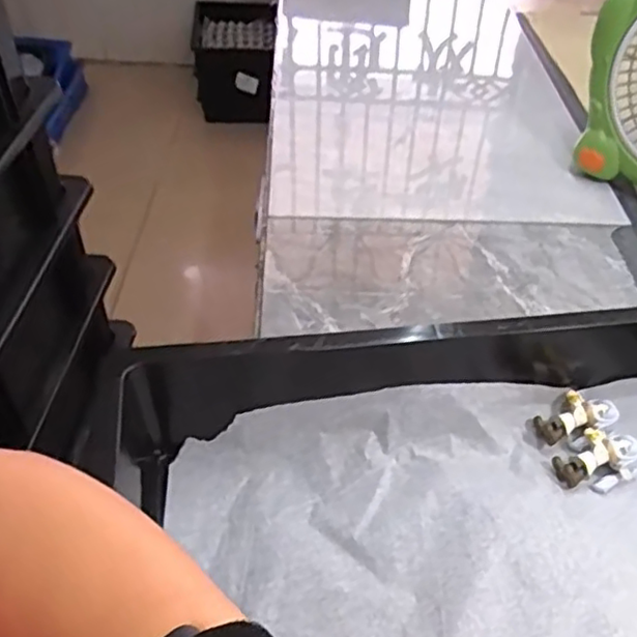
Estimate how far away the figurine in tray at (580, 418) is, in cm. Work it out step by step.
Edge pixels: (533, 429), (613, 403)
Real span: about 6.5 cm
Apparent span = sqrt((613 - 533)^2 + (429 - 403)^2) = 84 px
Focal length: about 660 px
Depth = focal length * real span / apparent span = 660 * 6.5 / 84 = 51.1 cm
